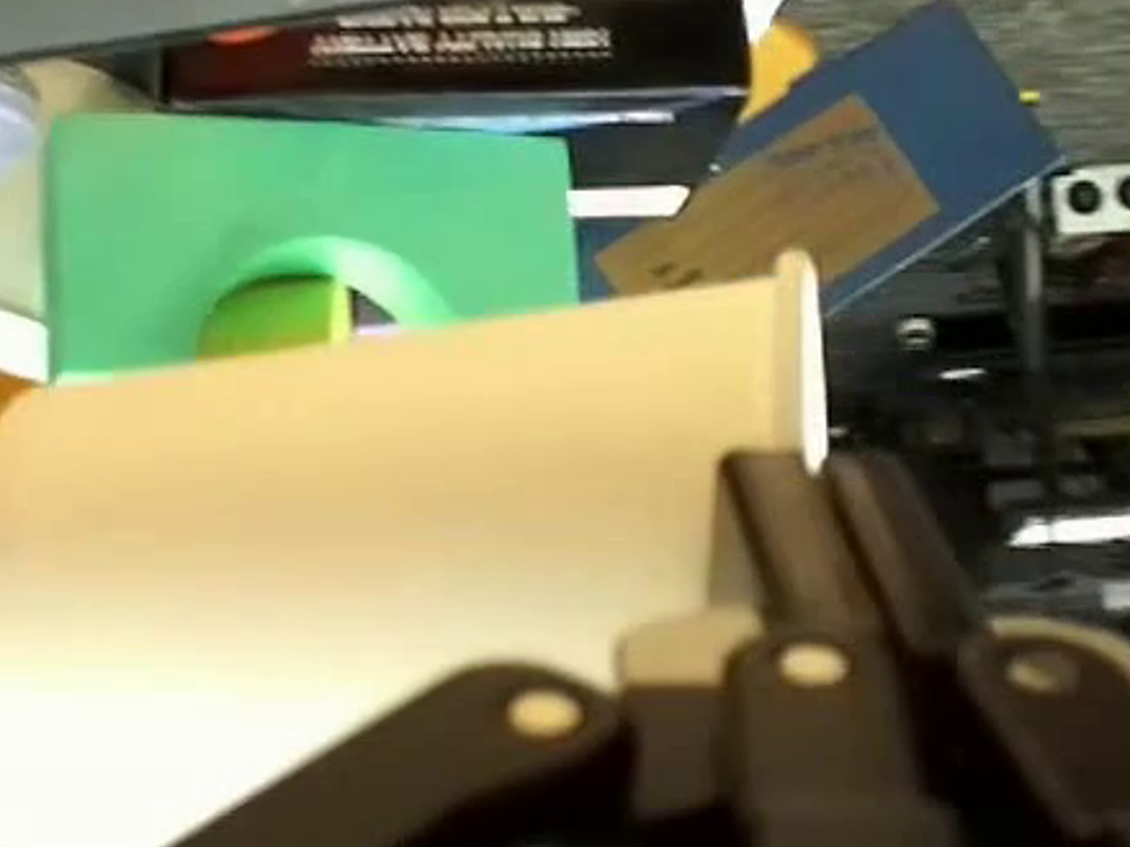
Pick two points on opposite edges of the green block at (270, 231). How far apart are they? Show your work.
Actual span: about 15.2 cm
Opposite edges: (45, 250), (566, 207)
Span in the image = sqrt((566 - 45)^2 + (250 - 207)^2) = 523 px
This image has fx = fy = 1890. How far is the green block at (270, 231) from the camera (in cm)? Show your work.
Distance = focal length * actual span / span in the image = 1890 * 15.2 / 523 = 54.9 cm
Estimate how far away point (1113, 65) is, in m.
3.15
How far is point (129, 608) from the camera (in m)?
0.18
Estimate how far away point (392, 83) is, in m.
0.53
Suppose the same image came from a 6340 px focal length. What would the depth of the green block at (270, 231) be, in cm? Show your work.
Distance = focal length * actual span / span in the image = 6340 * 15.2 / 523 = 184.3 cm
